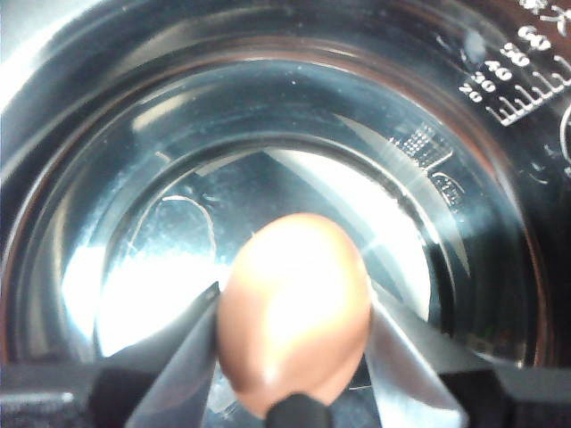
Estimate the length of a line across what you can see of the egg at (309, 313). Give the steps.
Real size ≈ 4.2 cm
Opposite edges: (217, 318), (370, 311)
Size in pixels = √((370 − 217)² + (318 − 311)²) = 153 px
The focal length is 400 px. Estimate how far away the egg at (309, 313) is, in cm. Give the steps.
Distance = focal length × real size ÷ size in pixels = 400 × 4.2 ÷ 153 = 11.0 cm
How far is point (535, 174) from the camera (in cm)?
12.6
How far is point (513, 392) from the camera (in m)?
0.063
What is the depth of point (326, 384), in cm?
10.2
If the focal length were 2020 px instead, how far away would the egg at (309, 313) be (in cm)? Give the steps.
Distance = focal length × real size ÷ size in pixels = 2020 × 4.2 ÷ 153 = 55.5 cm
